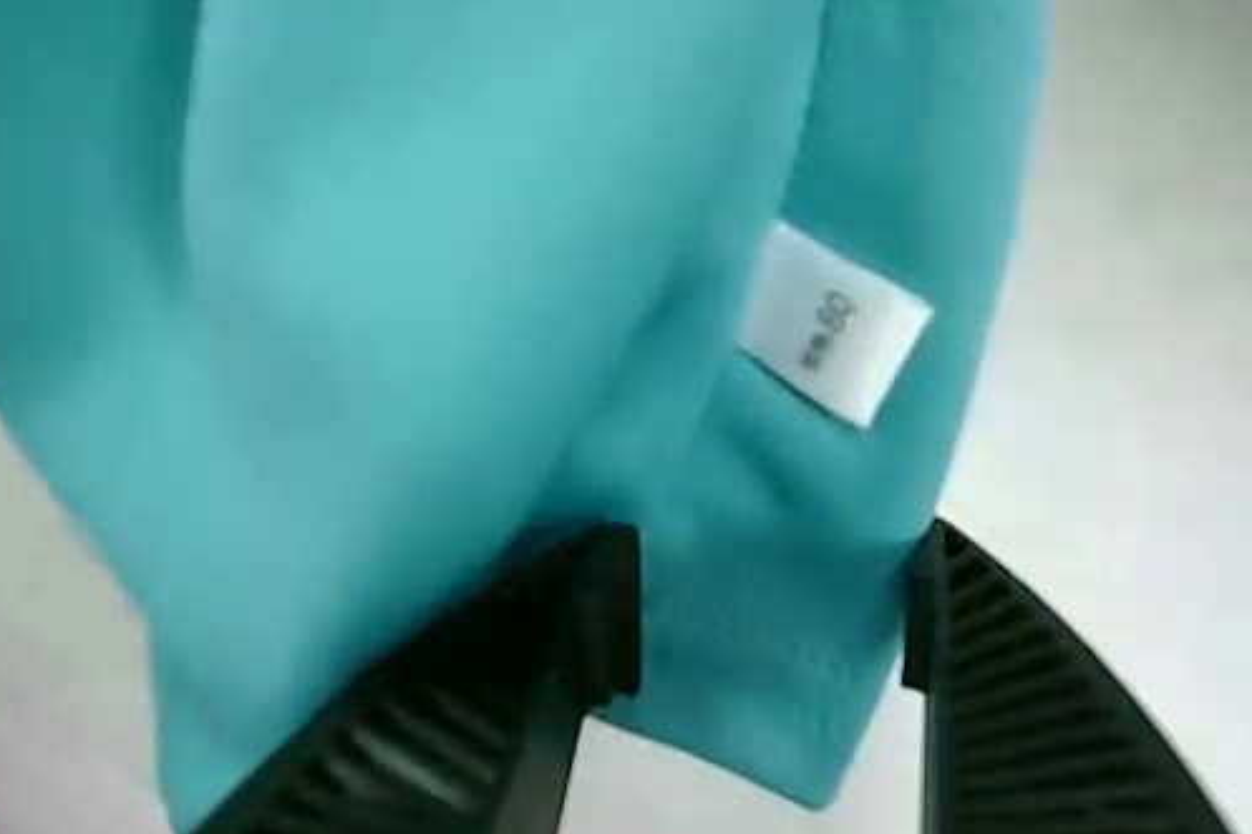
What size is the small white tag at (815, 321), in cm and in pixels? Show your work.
Real size: about 2.0 cm
Edges: (752, 287), (900, 368)
Size in the image = sqrt((900 - 752)^2 + (368 - 287)^2) = 169 px
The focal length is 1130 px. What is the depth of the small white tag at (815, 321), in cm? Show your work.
Distance = focal length * real size / size in the image = 1130 * 2.0 / 169 = 13.4 cm
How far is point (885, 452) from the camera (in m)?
0.135
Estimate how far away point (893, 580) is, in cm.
14.0
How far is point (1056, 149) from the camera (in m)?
0.133
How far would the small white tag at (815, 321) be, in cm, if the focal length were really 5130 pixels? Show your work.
Distance = focal length * real size / size in the image = 5130 * 2.0 / 169 = 60.7 cm
